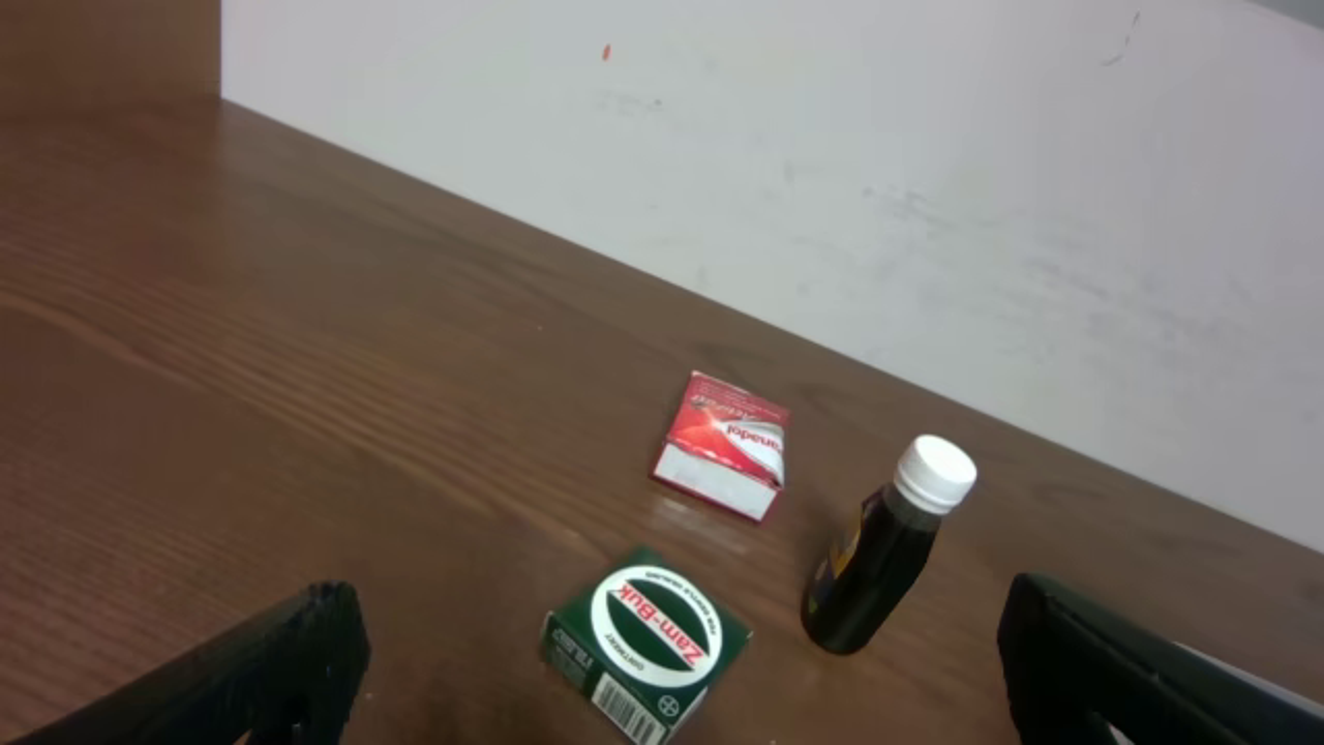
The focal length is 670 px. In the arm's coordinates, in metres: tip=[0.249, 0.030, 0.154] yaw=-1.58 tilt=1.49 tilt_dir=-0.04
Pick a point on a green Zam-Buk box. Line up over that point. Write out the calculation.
Green Zam-Buk box: pixel (642, 640)
Going straight down, the gripper lands: below the picture
Error right in the picture: about 0.040 m
Error up in the picture: about 0.103 m
Picture right, in the arm's axes = (cos(yaw), sin(yaw)) = (cos(-1.58), sin(-1.58)) = (-0.009, -1.000)
Picture up, in the arm's axes = (-sin(yaw), cos(yaw)) = (1.000, -0.009)
Move = error right * picture right + error up * picture up = 0.040 * (-0.009, -1.000) + 0.103 * (1.000, -0.009) = (0.103, -0.041) m
Target = tip + move = (0.249, 0.030) + (0.103, -0.041) = (0.352, -0.011) m
Distance to move = sqrt(0.103^2 + (-0.041)^2) = 0.111 m
Already lined up (within 0.02 m)? 0.111 >= 0.02, so no
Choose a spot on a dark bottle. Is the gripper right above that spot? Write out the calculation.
Dark bottle: pixel (871, 568)
Going straight down, the gripper lands: below the picture
Error right in the picture: about 0.136 m
Error up in the picture: about 0.147 m
Picture right, in the arm's axes = (cos(yaw), sin(yaw)) = (cos(-1.58), sin(-1.58)) = (-0.009, -1.000)
Picture up, in the arm's axes = (-sin(yaw), cos(yaw)) = (1.000, -0.009)
Move = error right * picture right + error up * picture up = 0.136 * (-0.009, -1.000) + 0.147 * (1.000, -0.009) = (0.146, -0.137) m
Target = tip + move = (0.249, 0.030) + (0.146, -0.137) = (0.395, -0.107) m
Distance to move = sqrt(0.146^2 + (-0.137)^2) = 0.200 m
Lined up (within 0.02 m)? 0.200 >= 0.02, so no
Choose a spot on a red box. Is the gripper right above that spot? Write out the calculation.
Red box: pixel (718, 462)
Going straight down, the gripper lands: below the picture
Error right in the picture: about 0.078 m
Error up in the picture: about 0.225 m
Picture right, in the arm's axes = (cos(yaw), sin(yaw)) = (cos(-1.58), sin(-1.58)) = (-0.009, -1.000)
Picture up, in the arm's axes = (-sin(yaw), cos(yaw)) = (1.000, -0.009)
Move = error right * picture right + error up * picture up = 0.078 * (-0.009, -1.000) + 0.225 * (1.000, -0.009) = (0.224, -0.080) m
Target = tip + move = (0.249, 0.030) + (0.224, -0.080) = (0.473, -0.050) m
Distance to move = sqrt(0.224^2 + (-0.080)^2) = 0.238 m
Lined up (within 0.02 m)? 0.238 >= 0.02, so no
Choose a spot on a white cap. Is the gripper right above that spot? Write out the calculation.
White cap: pixel (936, 466)
Going straight down, the gripper lands: below the picture
Error right in the picture: about 0.138 m
Error up in the picture: about 0.154 m
Picture right, in the arm's axes = (cos(yaw), sin(yaw)) = (cos(-1.58), sin(-1.58)) = (-0.009, -1.000)
Picture up, in the arm's axes = (-sin(yaw), cos(yaw)) = (1.000, -0.009)
Move = error right * picture right + error up * picture up = 0.138 * (-0.009, -1.000) + 0.154 * (1.000, -0.009) = (0.153, -0.139) m
Target = tip + move = (0.249, 0.030) + (0.153, -0.139) = (0.402, -0.109) m
Distance to move = sqrt(0.153^2 + (-0.139)^2) = 0.207 m
Lined up (within 0.02 m)? 0.207 >= 0.02, so no
